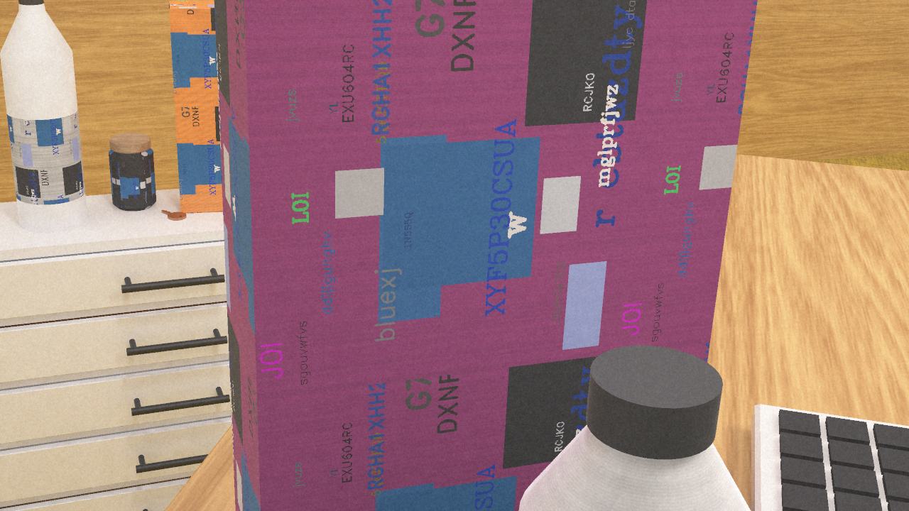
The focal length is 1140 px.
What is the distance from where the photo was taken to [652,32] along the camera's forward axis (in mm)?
324

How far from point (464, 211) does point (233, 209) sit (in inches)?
2.78

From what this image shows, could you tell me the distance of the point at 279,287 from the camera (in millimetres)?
317

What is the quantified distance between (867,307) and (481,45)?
0.391 m

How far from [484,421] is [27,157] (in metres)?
1.261

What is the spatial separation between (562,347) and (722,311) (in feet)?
0.910

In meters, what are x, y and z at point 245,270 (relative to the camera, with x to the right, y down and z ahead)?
(-0.060, 0.004, 0.327)

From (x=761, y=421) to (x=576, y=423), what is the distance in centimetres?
13.9

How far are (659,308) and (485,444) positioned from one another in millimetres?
70

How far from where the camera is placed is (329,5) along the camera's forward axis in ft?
0.956

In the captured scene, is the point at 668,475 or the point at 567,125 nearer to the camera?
the point at 668,475

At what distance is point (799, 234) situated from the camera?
2.367 ft

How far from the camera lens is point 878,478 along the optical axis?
0.438m

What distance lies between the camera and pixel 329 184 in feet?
1.016

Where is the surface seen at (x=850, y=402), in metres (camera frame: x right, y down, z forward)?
(0.182, 0.067, 0.523)

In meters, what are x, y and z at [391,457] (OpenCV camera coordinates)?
(-0.019, 0.062, 0.350)

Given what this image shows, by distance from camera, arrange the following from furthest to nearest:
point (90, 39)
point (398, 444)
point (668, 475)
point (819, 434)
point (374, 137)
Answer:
point (90, 39), point (819, 434), point (398, 444), point (374, 137), point (668, 475)

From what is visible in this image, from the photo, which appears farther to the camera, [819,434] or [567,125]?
[819,434]

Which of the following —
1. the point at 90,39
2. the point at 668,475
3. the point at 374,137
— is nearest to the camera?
the point at 668,475

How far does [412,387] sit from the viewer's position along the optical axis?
0.343 meters

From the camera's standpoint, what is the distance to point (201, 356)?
62.64 inches

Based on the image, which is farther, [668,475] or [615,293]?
[615,293]

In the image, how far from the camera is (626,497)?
0.832ft
